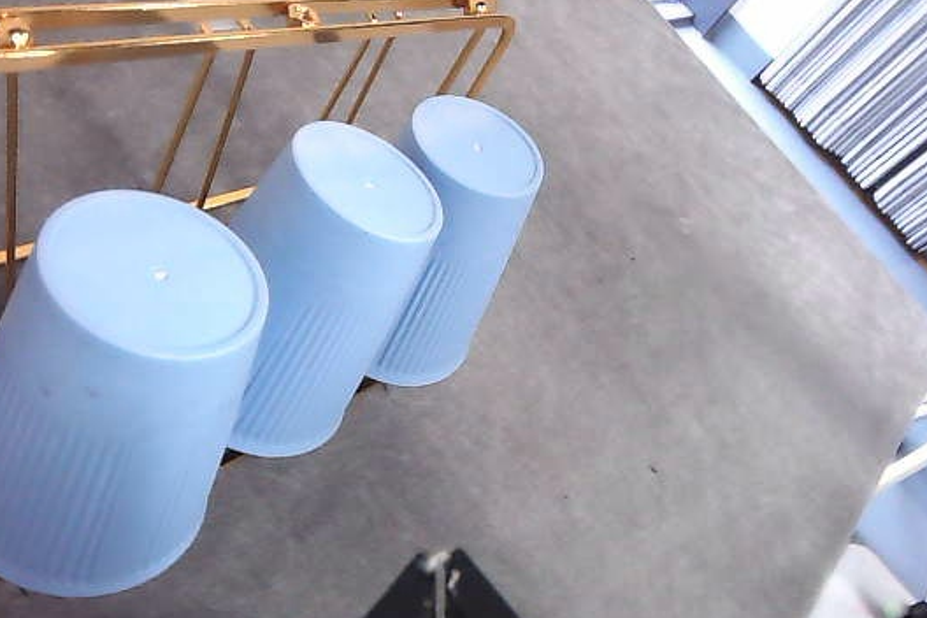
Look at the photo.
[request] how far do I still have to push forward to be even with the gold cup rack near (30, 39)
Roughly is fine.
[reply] roughly 10 cm
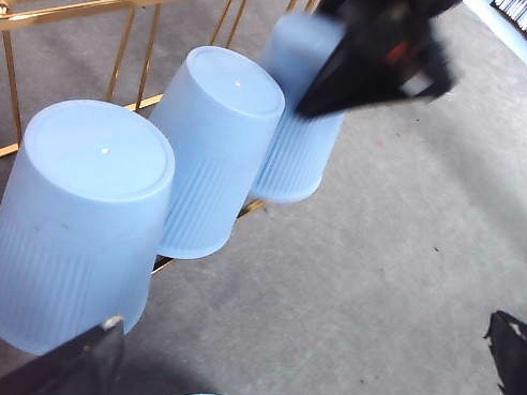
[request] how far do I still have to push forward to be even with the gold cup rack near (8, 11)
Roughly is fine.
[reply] roughly 10 cm
